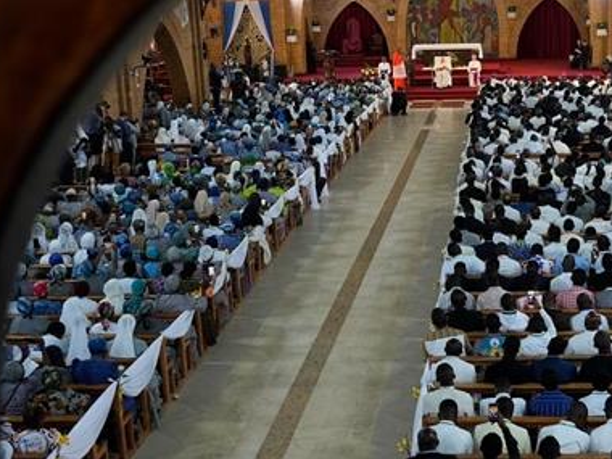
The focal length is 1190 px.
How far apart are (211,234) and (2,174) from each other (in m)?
11.9

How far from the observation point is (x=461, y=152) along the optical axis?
22.0m

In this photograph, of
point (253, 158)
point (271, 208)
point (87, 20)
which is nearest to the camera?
point (87, 20)

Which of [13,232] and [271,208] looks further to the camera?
[271,208]

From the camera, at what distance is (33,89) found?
4.56ft

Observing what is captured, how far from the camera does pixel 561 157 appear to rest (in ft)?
59.3

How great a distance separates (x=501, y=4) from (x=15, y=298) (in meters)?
25.8

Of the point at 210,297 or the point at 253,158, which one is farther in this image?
the point at 253,158

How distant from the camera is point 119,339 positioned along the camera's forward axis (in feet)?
32.7

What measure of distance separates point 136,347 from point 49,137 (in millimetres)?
8791

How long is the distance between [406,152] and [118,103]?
537cm

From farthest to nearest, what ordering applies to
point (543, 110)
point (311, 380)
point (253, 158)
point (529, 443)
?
point (543, 110), point (253, 158), point (311, 380), point (529, 443)

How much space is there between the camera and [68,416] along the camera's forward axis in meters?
8.65

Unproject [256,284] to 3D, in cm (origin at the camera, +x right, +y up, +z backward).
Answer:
(-56, -63, -1392)

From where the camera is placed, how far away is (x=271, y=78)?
31.6 m

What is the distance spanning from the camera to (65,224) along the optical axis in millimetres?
13618

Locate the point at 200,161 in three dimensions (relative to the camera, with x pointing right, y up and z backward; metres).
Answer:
(-1.63, 1.06, -18.99)

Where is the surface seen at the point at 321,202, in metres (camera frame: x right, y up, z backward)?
(0.24, 0.42, -18.31)

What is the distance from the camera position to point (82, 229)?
1419cm

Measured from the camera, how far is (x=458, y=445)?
295 inches

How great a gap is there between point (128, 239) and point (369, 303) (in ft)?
9.07

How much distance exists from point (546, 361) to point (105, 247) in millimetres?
5886

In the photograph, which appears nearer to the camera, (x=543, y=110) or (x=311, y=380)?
(x=311, y=380)
